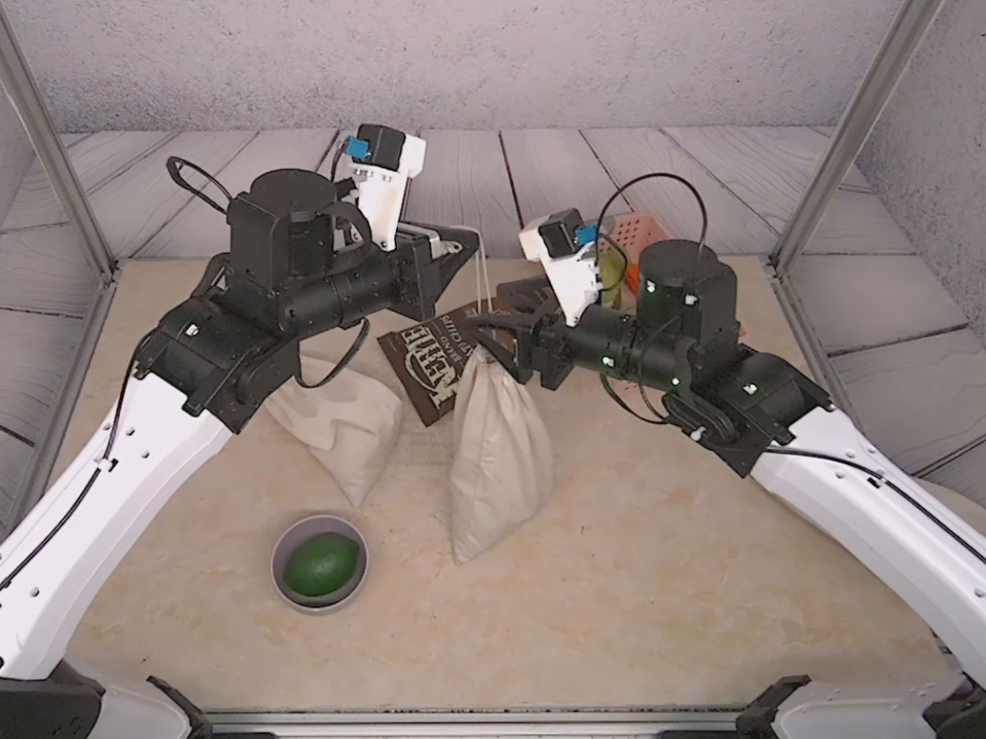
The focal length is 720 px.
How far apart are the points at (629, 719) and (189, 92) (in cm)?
98.4
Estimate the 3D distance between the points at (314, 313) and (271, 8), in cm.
59.7
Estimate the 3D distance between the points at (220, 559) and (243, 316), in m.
0.520
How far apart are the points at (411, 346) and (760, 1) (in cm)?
66.2
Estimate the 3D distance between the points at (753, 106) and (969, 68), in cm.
25.3
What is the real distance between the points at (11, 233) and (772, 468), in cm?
97.0
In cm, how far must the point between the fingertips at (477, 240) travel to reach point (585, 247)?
9.2
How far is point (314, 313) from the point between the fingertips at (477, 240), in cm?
17.7
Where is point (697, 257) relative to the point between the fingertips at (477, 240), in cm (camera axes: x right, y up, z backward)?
15.5, -2.2, 8.7
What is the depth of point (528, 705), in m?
0.802
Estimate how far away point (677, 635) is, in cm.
83.8
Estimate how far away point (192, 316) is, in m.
0.477
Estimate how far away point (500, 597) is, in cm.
86.8
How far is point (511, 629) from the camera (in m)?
0.849
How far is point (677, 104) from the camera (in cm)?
104.9
